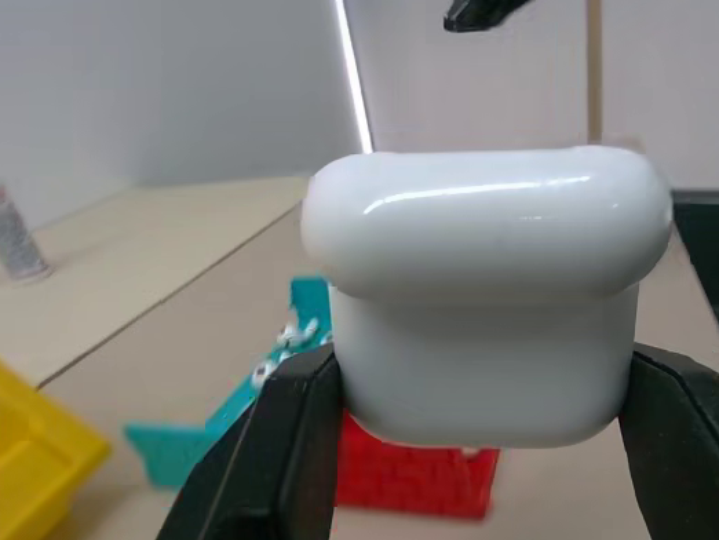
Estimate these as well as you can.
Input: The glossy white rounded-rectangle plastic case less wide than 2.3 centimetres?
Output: No.
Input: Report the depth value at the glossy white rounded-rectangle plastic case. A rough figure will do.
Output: 7 centimetres.
